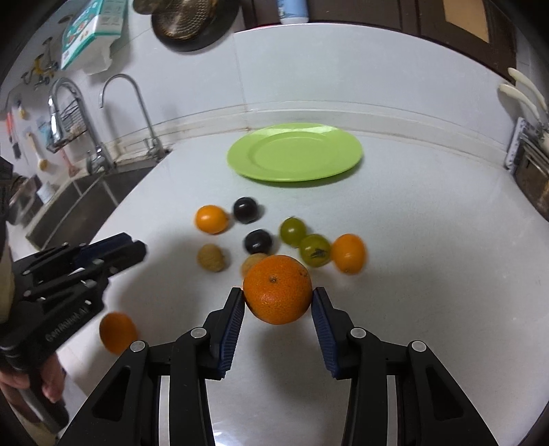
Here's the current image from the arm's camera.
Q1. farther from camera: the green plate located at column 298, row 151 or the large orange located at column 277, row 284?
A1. the green plate

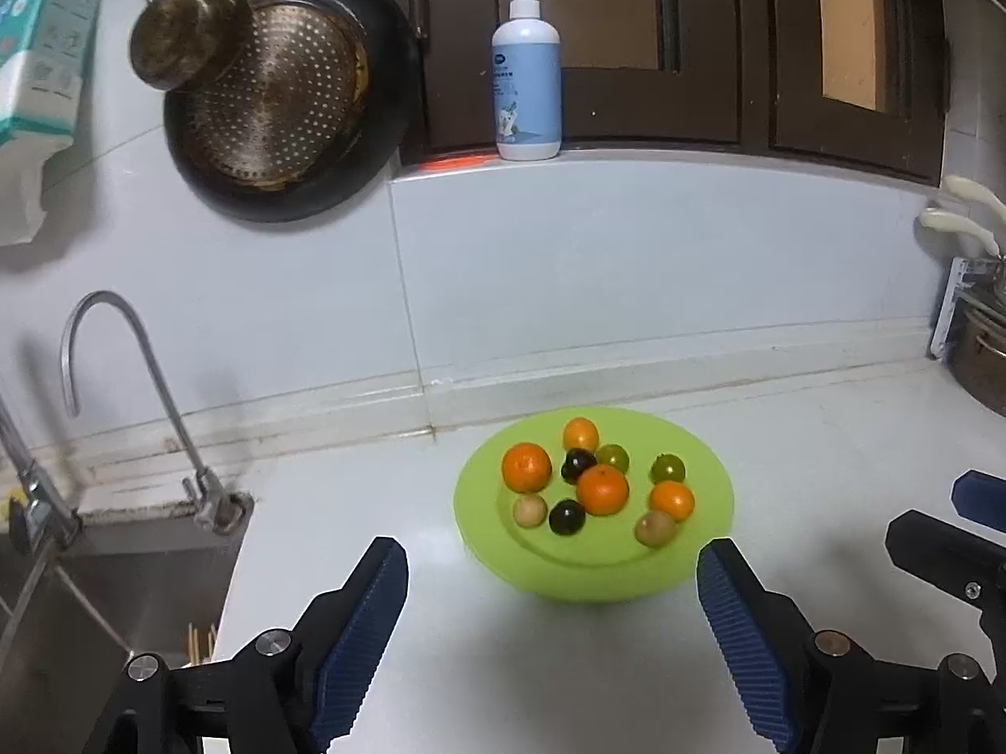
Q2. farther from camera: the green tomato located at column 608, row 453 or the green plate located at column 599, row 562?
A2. the green tomato

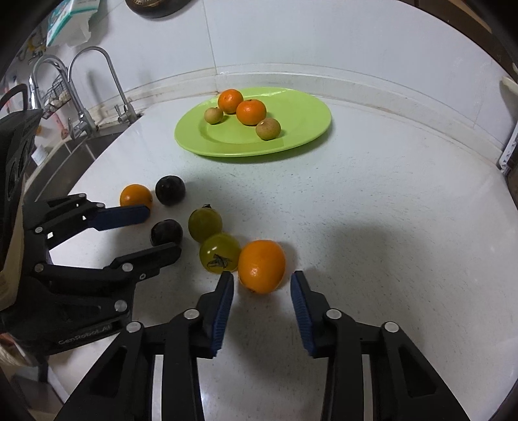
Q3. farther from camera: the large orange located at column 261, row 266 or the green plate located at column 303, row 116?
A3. the green plate

